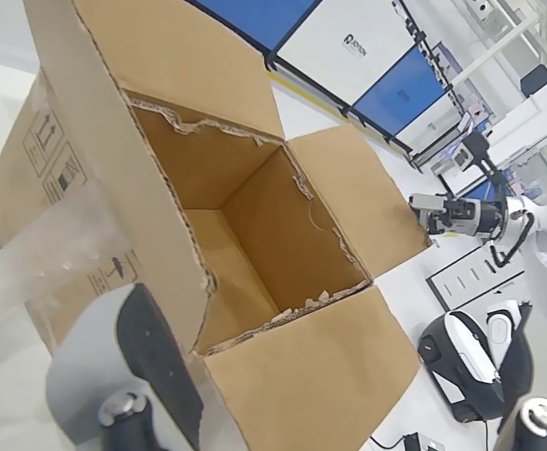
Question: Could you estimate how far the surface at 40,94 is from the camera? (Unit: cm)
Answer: 29.6 centimetres

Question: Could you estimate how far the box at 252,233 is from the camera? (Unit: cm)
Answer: 55.8 centimetres

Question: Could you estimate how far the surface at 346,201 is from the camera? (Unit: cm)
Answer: 50.1 centimetres

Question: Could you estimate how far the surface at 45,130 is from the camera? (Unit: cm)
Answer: 29.7 centimetres

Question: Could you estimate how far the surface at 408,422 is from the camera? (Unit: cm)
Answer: 166.7 centimetres

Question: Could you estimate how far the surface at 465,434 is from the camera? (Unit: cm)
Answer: 195.1 centimetres

